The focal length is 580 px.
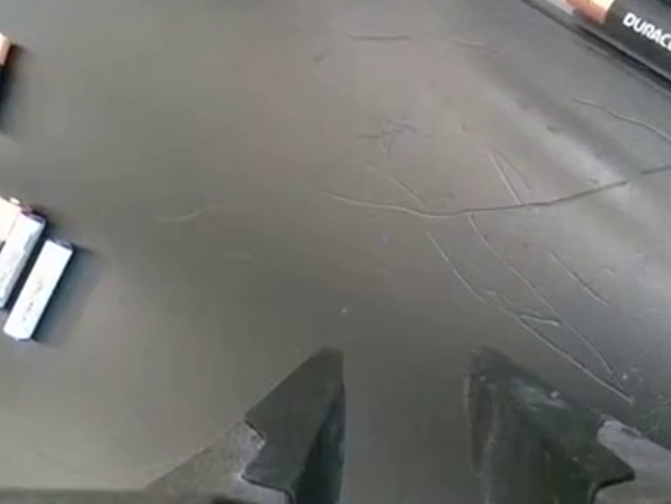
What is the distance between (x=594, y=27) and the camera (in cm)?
15.8

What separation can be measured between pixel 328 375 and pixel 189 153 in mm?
151

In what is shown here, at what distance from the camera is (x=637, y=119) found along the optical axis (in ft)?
0.500

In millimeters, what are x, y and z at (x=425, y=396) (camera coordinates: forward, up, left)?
(161, -40, -25)

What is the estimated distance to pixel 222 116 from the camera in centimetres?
21.9

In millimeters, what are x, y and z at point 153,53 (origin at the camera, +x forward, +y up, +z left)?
(244, 82, 75)

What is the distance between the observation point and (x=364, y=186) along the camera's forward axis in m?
0.185

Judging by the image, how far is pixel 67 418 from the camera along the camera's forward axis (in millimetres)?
222

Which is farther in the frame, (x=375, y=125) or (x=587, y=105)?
(x=375, y=125)

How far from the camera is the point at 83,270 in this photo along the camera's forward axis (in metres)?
0.234

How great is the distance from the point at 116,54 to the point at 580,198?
201mm

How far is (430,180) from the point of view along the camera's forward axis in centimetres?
17.5

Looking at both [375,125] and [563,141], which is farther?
[375,125]

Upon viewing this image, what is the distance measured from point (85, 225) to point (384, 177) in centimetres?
13.1

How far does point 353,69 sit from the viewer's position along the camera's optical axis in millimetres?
197

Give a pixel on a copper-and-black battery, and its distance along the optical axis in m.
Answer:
(661, 11), 0.145 m

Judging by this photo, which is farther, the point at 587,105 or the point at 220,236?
the point at 220,236

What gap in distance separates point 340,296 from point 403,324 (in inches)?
0.89
